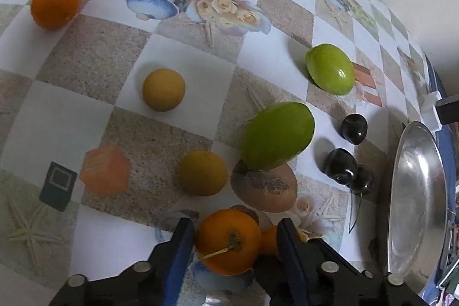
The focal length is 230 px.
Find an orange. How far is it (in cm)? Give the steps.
Pixel: (228, 228)
Edges: (195, 235), (259, 248)
Size in the image = √((259 − 195)² + (248 − 235)²) = 65 px
Real size ≈ 3.4 cm
Depth = focal length × real size / size in the image = 230 × 3.4 / 65 = 12.0 cm
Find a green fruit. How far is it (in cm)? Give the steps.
Pixel: (281, 131)
Edges: (261, 110), (290, 159)
Size in the image = √((290 − 261)² + (159 − 110)²) = 57 px
Real size ≈ 3.3 cm
Depth = focal length × real size / size in the image = 230 × 3.3 / 57 = 13.3 cm
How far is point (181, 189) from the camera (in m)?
0.131
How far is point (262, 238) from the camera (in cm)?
12.1
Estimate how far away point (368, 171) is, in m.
0.177
